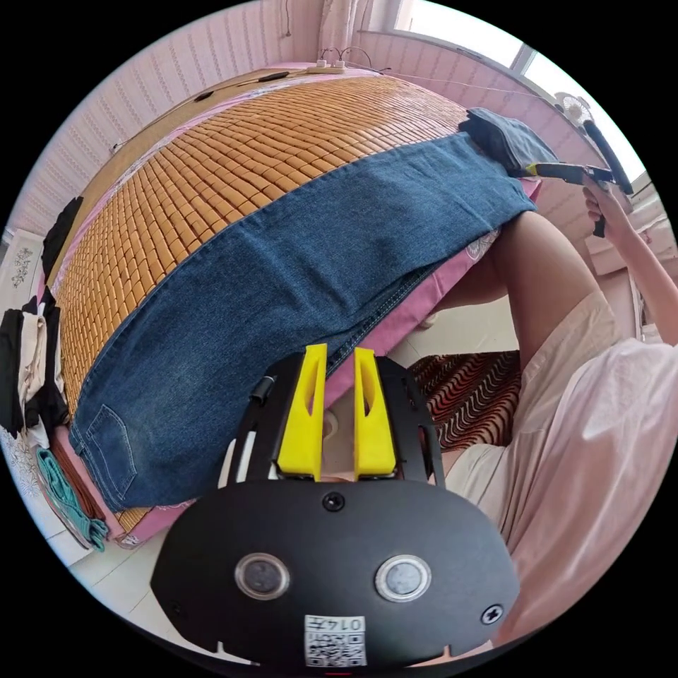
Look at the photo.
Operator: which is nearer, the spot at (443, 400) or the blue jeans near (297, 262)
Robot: blue jeans near (297, 262)
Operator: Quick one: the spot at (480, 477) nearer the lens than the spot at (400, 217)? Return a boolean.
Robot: true
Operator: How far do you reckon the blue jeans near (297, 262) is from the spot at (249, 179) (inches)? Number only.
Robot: 9.1
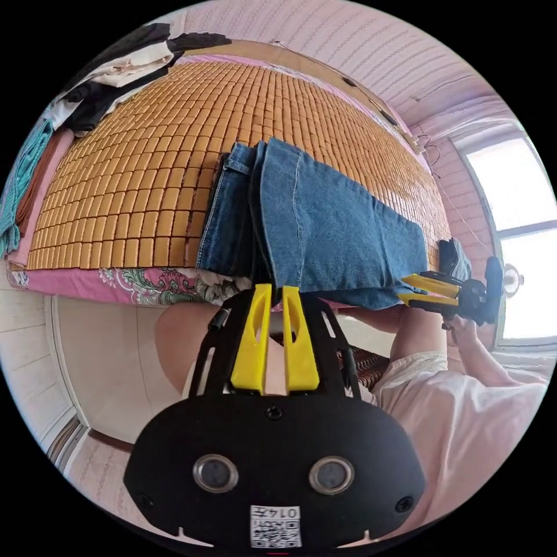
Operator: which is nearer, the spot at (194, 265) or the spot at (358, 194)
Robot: spot at (194, 265)
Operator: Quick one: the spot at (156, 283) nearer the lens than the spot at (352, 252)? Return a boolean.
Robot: true
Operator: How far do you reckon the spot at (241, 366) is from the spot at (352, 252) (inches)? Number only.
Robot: 9.7
